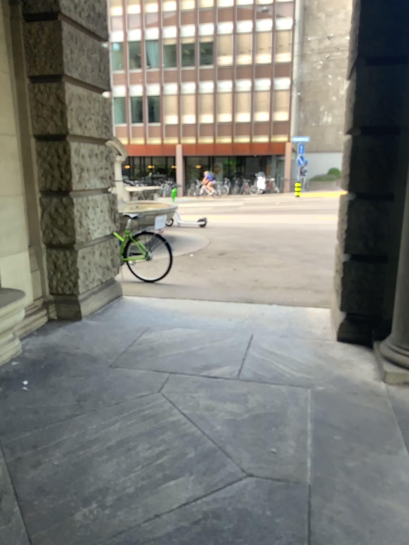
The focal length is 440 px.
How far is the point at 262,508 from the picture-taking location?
76.9 inches

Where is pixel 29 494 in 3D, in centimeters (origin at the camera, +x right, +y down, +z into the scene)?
(-79, 104, 203)

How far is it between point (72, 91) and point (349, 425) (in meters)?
3.67

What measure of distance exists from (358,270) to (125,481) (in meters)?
2.57

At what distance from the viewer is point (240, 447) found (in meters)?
2.39

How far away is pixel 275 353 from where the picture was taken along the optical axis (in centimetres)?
362

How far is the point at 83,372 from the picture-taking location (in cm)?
325

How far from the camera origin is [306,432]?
8.27 ft

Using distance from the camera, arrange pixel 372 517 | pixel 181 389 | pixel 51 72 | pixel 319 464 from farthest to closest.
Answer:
pixel 51 72 → pixel 181 389 → pixel 319 464 → pixel 372 517

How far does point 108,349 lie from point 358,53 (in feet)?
10.3

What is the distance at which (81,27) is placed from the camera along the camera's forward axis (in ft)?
13.3

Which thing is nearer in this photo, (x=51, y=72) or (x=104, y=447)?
(x=104, y=447)

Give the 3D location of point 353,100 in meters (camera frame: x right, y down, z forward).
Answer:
(1.24, -1.37, 3.67)

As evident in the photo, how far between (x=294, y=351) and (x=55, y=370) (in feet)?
6.15

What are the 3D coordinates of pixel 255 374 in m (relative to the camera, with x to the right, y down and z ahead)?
(0.38, 0.79, 3.25)

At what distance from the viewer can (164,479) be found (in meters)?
2.14

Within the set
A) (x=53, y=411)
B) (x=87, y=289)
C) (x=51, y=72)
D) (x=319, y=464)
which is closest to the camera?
(x=319, y=464)

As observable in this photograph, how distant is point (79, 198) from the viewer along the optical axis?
14.5 ft

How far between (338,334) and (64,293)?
2695 millimetres

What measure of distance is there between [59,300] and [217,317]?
1.60 m

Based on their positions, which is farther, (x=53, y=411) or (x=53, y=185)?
(x=53, y=185)

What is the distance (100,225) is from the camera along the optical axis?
188 inches

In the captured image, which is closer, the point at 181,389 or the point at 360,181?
the point at 181,389
